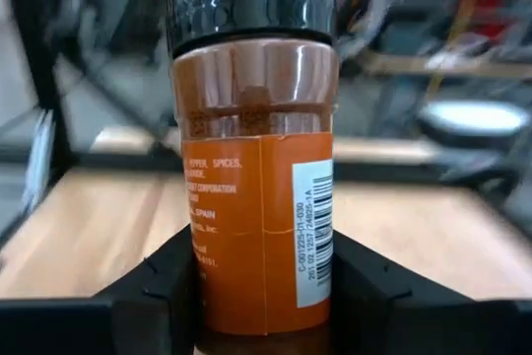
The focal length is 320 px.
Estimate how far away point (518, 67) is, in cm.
185.8
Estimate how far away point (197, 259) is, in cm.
8.0
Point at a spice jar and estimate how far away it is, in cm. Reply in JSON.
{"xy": [253, 187], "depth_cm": 7.0}
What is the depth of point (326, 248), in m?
0.077
